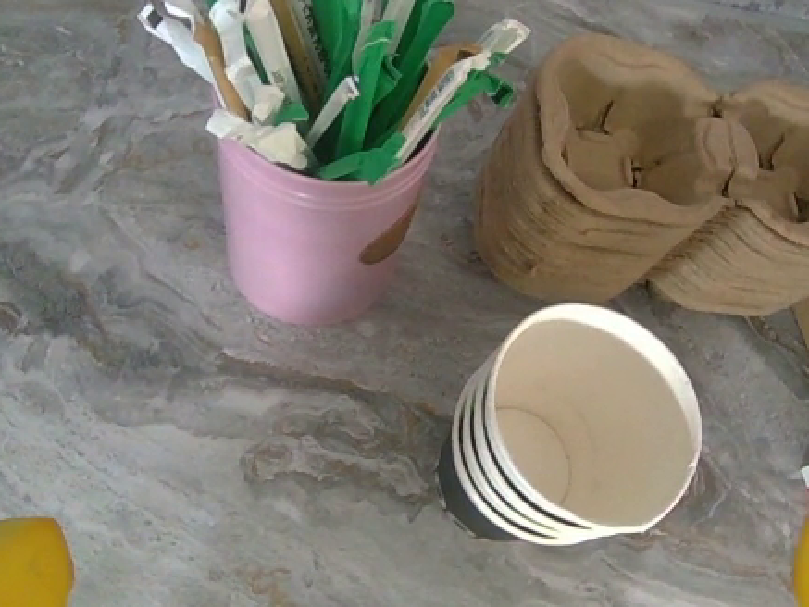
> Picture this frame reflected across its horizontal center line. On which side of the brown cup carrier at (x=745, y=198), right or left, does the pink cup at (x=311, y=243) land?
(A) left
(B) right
A
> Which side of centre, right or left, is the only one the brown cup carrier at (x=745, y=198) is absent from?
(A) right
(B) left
B
